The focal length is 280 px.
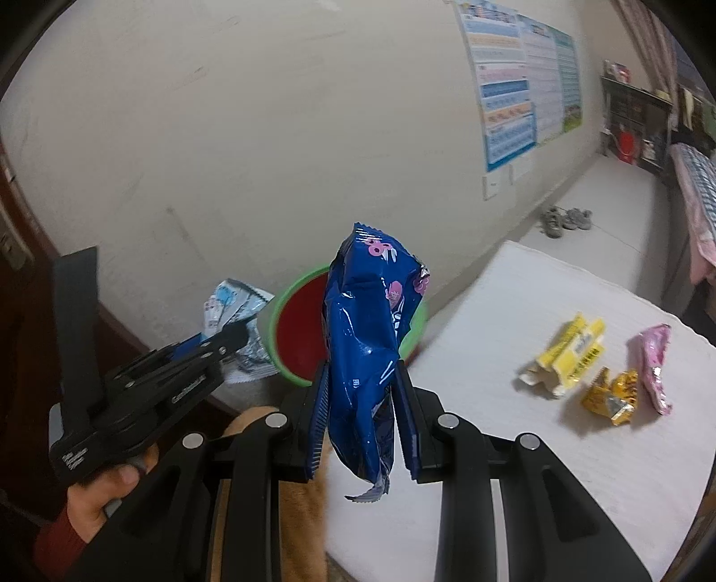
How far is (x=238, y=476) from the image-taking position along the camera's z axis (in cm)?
5.2

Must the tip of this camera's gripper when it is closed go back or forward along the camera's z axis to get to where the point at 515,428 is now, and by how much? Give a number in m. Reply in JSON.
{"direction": "forward", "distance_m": 0.122}

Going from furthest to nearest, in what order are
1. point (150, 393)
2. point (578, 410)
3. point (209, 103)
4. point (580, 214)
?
point (580, 214), point (209, 103), point (578, 410), point (150, 393)

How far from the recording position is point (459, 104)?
1.791ft

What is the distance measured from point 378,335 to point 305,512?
221 mm

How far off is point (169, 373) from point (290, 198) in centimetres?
43.2

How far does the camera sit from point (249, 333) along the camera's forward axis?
0.209 metres

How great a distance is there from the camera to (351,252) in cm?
12.2

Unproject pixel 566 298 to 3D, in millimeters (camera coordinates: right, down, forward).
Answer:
(311, -4, 326)

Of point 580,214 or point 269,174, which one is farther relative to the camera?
point 580,214

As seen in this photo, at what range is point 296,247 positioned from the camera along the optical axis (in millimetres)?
544

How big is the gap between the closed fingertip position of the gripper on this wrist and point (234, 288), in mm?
143

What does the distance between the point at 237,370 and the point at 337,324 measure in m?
0.144

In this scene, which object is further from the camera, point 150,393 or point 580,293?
point 580,293

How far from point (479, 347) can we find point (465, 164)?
579 millimetres

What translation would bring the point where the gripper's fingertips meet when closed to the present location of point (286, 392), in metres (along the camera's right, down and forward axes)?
(-0.211, 0.225, 0.615)

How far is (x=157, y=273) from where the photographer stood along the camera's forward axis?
0.402 metres

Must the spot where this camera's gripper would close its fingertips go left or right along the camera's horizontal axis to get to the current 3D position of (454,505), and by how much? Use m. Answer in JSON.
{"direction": "right", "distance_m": 0.020}

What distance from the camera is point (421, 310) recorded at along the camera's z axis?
36.6 cm

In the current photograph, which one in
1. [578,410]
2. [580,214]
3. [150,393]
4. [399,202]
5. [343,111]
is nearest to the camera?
[150,393]

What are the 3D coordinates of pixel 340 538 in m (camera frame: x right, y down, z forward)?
(-0.020, 0.263, 0.221)

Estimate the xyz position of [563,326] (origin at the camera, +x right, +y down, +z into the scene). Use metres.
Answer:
(0.285, 0.034, 0.304)

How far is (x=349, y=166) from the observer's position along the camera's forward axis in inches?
19.92

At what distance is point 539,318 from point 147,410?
0.423 metres

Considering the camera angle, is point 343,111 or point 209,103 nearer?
point 209,103

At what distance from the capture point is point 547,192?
3.440 ft

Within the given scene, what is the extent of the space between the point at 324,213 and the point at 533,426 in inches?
20.12
